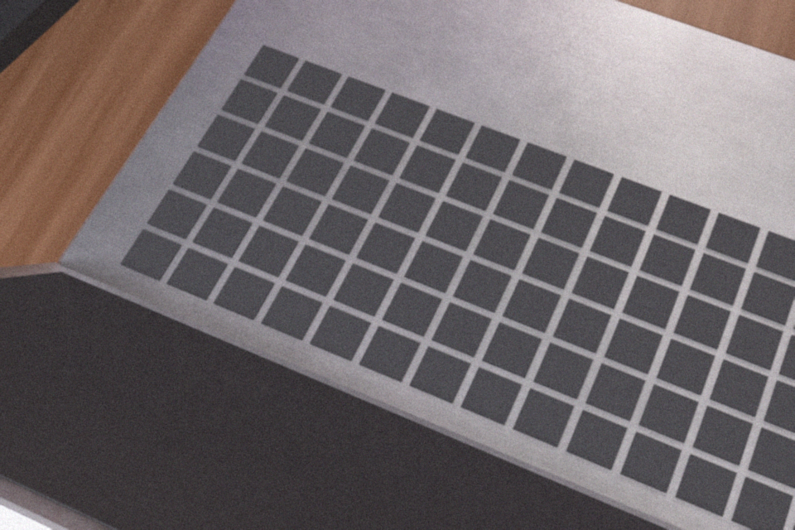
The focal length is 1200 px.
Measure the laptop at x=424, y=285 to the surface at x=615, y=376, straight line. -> The distance is about 74 mm.
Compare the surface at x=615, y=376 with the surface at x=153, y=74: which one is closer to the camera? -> The closer one is the surface at x=615, y=376.
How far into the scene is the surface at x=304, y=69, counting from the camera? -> I'd say 476 mm.
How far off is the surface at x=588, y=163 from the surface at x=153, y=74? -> Estimated: 180 mm.
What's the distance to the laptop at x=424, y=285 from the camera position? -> Approximately 430 mm.
